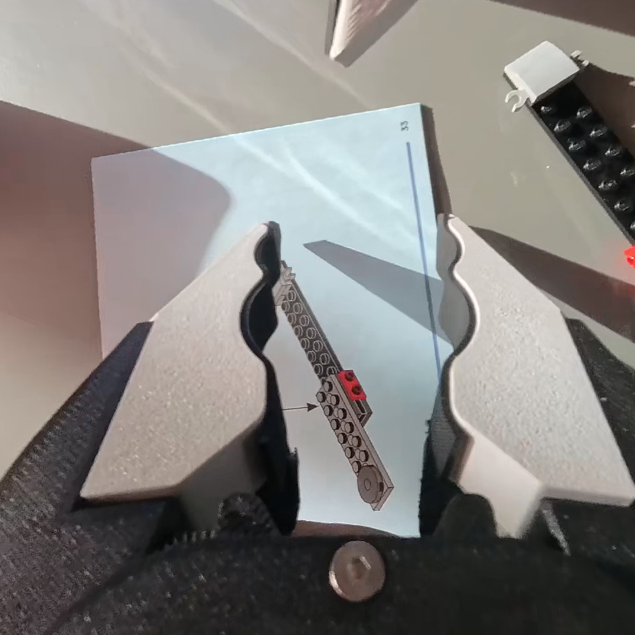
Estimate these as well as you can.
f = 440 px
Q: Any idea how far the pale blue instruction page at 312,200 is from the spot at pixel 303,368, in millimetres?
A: My estimate is 59 millimetres.
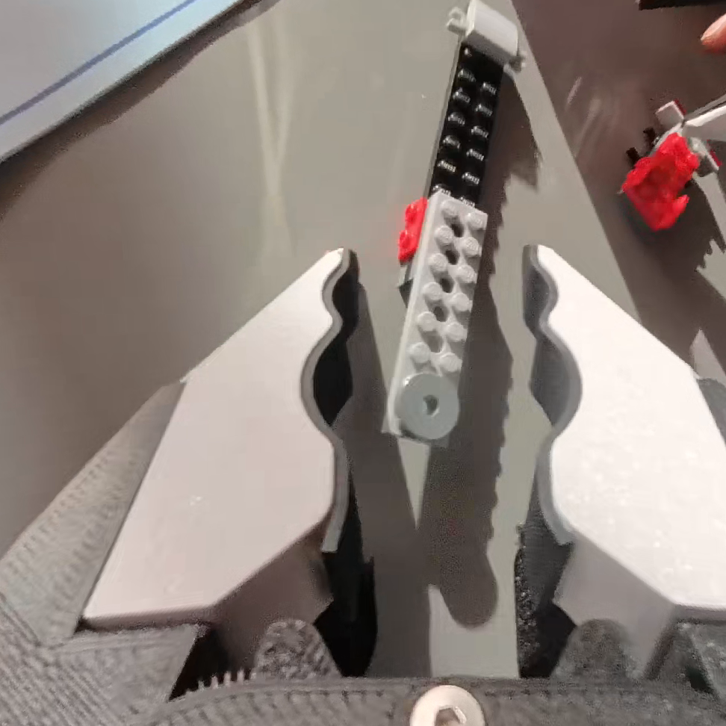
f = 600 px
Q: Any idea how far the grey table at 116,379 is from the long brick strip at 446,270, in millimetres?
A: My estimate is 77 millimetres.
